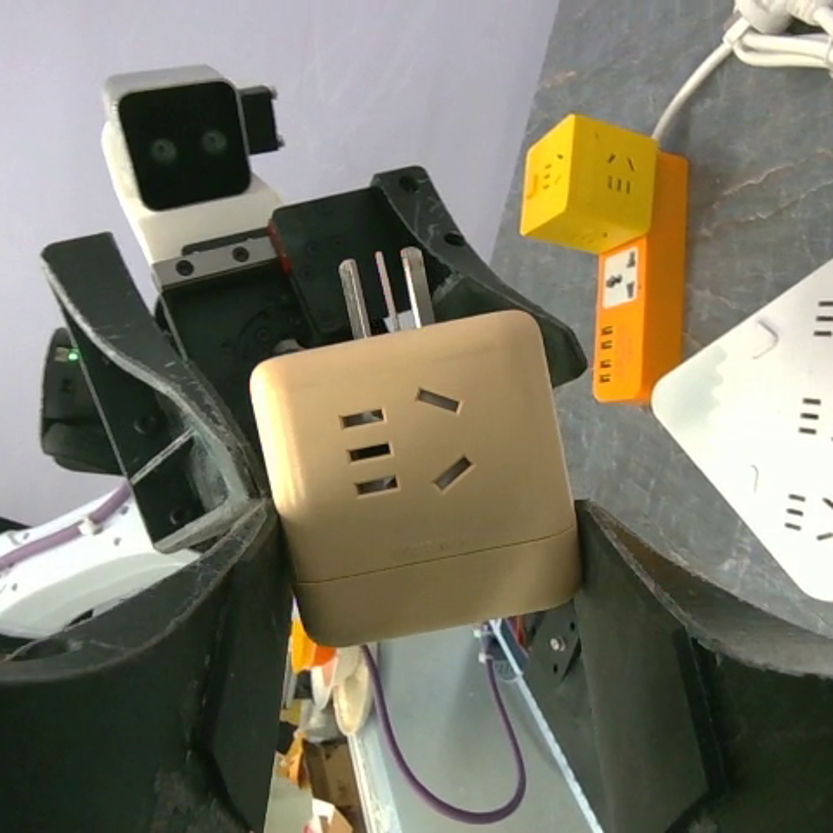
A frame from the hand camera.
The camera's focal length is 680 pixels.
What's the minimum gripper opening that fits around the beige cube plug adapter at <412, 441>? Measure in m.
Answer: Approx. 0.054 meters.
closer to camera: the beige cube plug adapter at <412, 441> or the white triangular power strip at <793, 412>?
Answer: The beige cube plug adapter.
